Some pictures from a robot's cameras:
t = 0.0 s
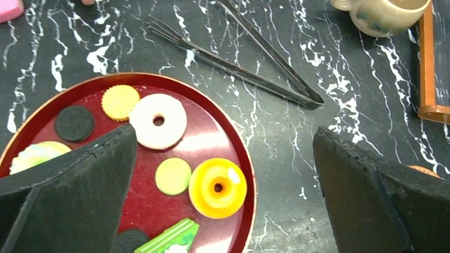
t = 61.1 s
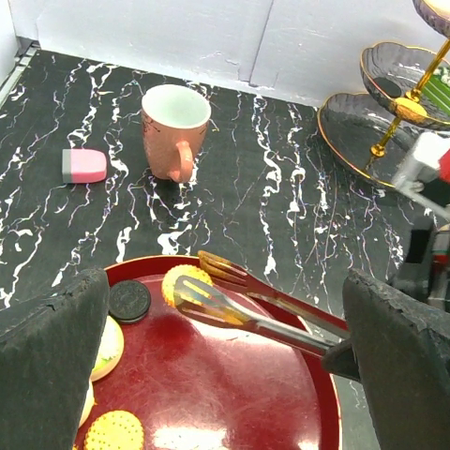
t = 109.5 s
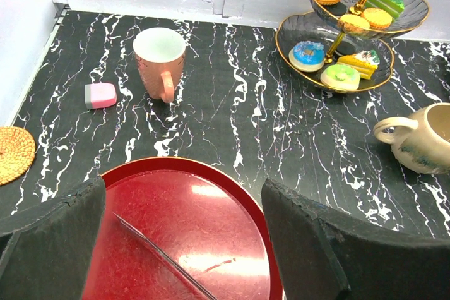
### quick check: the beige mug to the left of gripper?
no

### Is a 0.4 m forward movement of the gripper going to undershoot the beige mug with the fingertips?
no

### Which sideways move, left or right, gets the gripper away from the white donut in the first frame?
right

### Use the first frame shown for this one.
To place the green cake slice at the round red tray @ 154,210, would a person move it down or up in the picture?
up

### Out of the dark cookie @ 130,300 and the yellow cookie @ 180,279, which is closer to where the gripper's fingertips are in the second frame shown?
yellow cookie

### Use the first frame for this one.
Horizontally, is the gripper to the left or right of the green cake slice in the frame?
right

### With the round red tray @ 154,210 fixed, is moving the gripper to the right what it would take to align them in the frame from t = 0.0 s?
no

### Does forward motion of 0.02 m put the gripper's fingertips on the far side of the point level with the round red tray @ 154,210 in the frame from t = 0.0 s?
no

